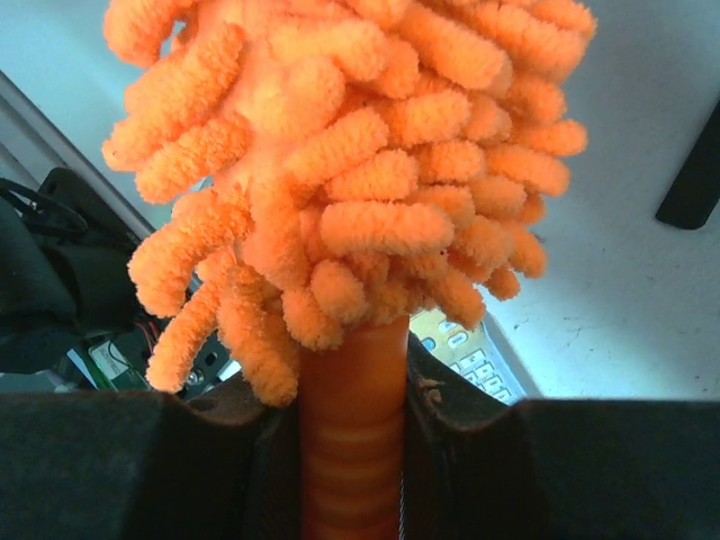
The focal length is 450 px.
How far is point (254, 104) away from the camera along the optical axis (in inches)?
2.75

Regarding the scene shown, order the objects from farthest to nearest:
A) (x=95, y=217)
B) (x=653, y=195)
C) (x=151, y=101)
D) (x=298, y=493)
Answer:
(x=95, y=217) → (x=653, y=195) → (x=298, y=493) → (x=151, y=101)

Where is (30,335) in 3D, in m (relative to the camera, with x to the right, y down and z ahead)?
(-0.159, 0.029, 0.213)

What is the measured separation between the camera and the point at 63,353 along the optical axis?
0.836 ft

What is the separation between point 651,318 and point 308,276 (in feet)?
0.793

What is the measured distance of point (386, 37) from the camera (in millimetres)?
66

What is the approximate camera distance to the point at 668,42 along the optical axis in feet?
0.769

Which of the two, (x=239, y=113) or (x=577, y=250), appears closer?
(x=239, y=113)

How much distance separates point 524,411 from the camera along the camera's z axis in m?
0.035

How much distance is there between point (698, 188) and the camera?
22.9 cm

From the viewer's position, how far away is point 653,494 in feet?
0.105

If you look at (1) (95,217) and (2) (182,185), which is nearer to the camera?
(2) (182,185)

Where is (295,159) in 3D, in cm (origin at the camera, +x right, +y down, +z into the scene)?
(-1.0, -1.8, 6.9)

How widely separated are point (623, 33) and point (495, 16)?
0.222 meters

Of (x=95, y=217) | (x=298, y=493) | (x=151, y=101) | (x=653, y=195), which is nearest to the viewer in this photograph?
(x=151, y=101)

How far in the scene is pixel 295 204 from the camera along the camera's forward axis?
7.3 cm

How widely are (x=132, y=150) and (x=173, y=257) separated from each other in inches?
0.74

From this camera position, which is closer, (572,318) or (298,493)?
(298,493)

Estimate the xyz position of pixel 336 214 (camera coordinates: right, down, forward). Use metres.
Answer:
(-0.003, -0.010, 0.071)

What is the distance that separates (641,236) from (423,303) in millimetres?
215

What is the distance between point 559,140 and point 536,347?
196mm

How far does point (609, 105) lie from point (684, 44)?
4.5 cm

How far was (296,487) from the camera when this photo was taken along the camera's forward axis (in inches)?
3.50
